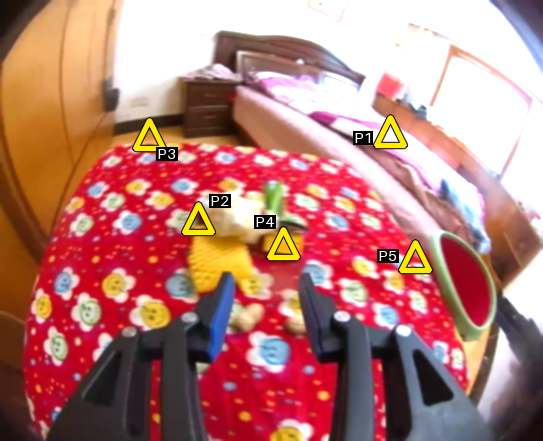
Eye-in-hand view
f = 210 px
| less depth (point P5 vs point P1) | point P5 |
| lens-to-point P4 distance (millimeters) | 228 |
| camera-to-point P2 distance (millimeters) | 250 |
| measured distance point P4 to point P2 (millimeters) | 110 |
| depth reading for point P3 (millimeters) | 1513 |
